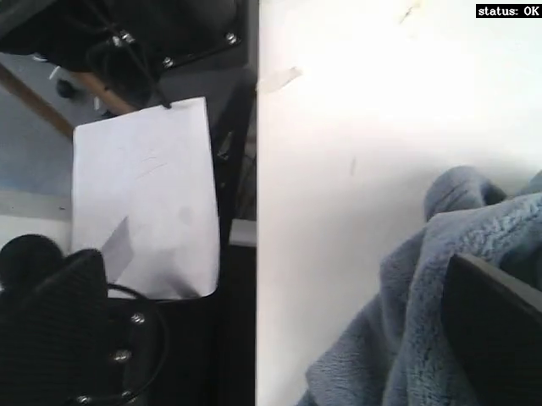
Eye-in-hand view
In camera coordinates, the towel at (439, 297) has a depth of 4.8 in.
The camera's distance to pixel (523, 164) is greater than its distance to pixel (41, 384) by 7.1 in.
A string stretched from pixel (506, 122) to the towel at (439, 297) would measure 8.3 in.
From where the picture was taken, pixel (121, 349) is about 11.9 in away.
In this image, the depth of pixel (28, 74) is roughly 73.1 in.
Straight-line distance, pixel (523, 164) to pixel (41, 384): 11.2 in.
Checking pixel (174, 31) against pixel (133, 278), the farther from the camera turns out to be pixel (133, 278).
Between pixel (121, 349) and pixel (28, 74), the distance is 75.9 in.
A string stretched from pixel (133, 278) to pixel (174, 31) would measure 9.8 in.
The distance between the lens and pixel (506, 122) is 11.2 in.
